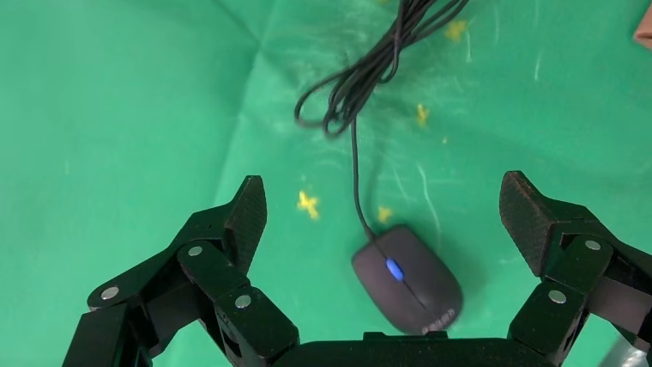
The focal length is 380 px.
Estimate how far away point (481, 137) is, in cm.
27.9
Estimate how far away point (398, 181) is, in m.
0.276
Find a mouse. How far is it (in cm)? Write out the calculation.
Position in the image: (407, 280)
Opposite edges: (375, 238), (444, 328)
Size in the image = sqrt((444 - 375)**2 + (328 - 238)**2) = 113 px
Actual size ~ 9.1 cm
Distance from the camera = focal length * actual size / size in the image = 380 * 9.1 / 113 = 30.6 cm
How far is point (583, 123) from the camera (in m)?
0.296
